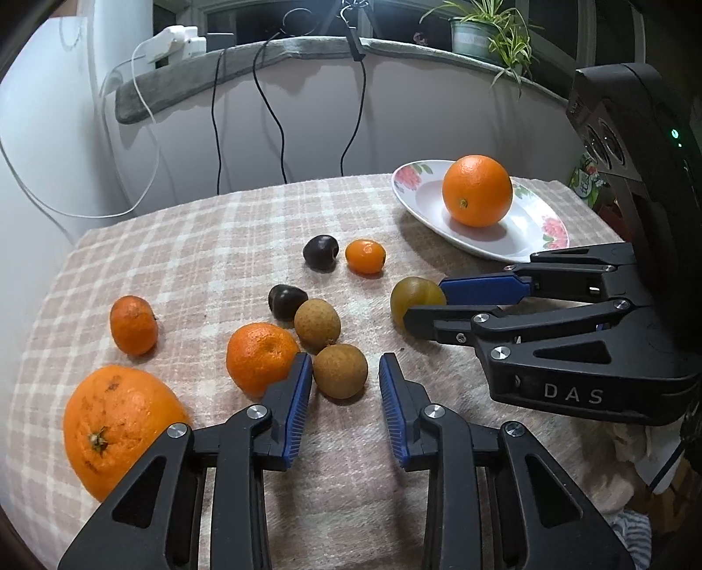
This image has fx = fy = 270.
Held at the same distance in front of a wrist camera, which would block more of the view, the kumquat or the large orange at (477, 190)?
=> the large orange
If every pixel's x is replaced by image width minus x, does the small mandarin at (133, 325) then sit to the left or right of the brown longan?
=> right
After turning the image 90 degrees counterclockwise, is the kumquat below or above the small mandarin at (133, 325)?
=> above
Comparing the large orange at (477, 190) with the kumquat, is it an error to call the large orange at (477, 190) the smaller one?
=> yes
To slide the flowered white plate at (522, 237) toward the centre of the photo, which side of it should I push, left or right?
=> right
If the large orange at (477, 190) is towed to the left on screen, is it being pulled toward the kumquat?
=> yes
